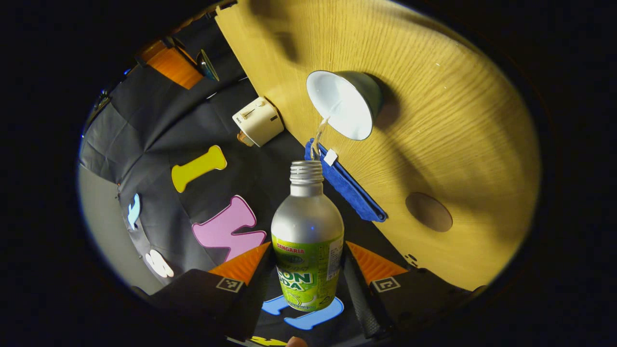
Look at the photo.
**How far is the spot at pixel (397, 217) from where the picture was taken? Reply in plain English.**
It's 0.293 meters away.

**Where along the depth axis is the spot at pixel (374, 235), counting from the camera? Reply in plain English.**
0.535 meters or so.

**What's the depth to the spot at pixel (196, 204)? Reply in plain English.**
The camera is 0.563 meters from the spot at pixel (196, 204).

**How far from the camera would you say the spot at pixel (398, 217) is? Reply in plain English.**
The depth is 0.286 meters.

**what is distance between the spot at pixel (287, 79) and the spot at pixel (415, 146)
Reply in plain English.**
Looks like 0.272 meters.

**Please report the distance between the lens and the spot at pixel (287, 79). Reply in plain English.**
Close to 0.252 meters.

**Where along the depth axis is the spot at pixel (403, 118), counting from the camera? Reply in plain English.**
The depth is 0.107 meters.

